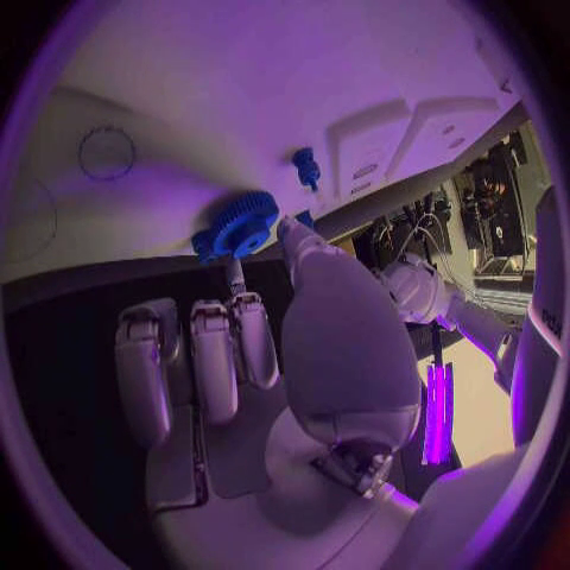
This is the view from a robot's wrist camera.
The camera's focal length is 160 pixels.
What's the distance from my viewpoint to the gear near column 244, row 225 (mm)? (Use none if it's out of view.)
120mm.

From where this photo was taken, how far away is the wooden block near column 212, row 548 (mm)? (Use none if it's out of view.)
none

